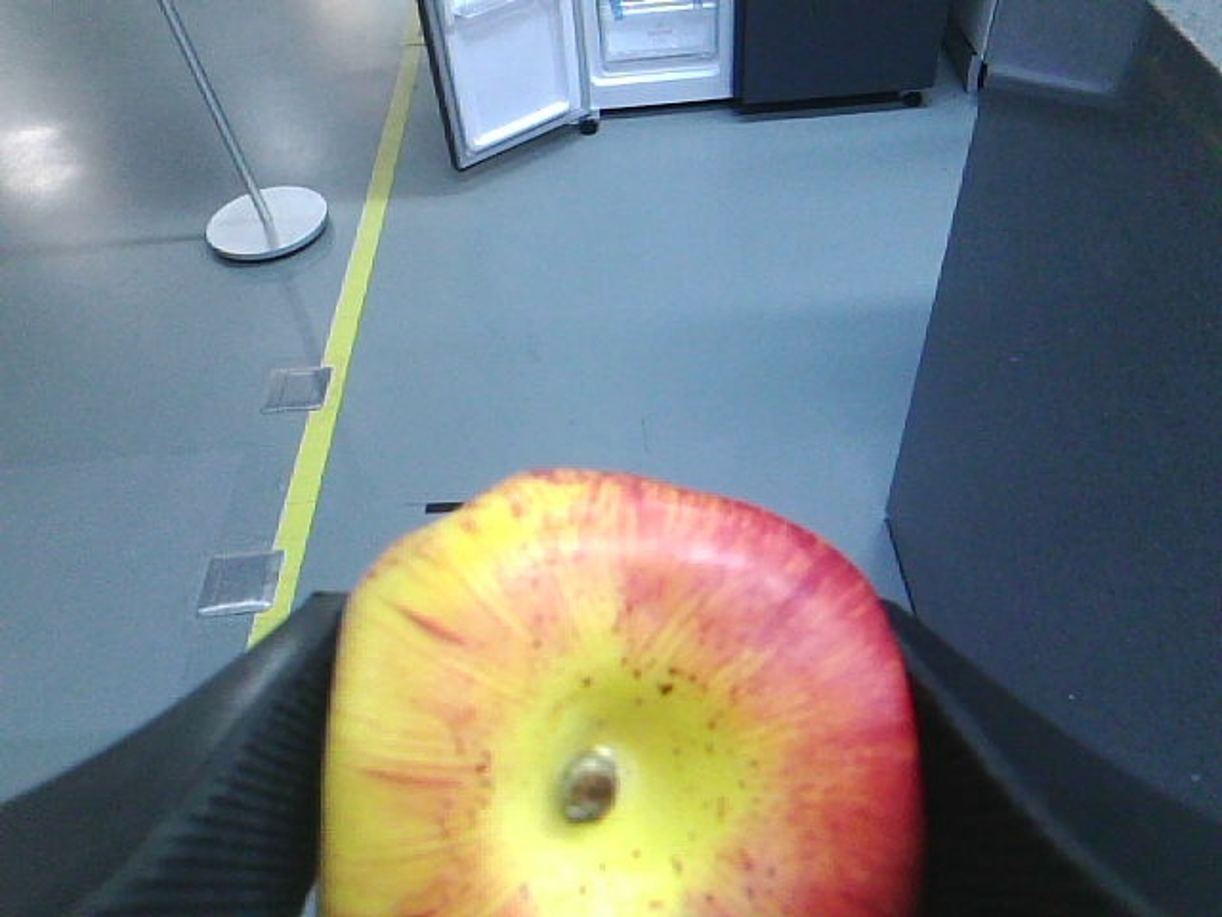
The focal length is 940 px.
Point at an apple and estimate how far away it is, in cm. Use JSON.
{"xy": [621, 698], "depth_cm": 9.1}
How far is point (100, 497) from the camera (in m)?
1.65
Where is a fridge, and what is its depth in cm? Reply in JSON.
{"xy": [524, 67], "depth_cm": 215.7}
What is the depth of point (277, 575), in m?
1.50
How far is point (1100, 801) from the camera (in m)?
0.07
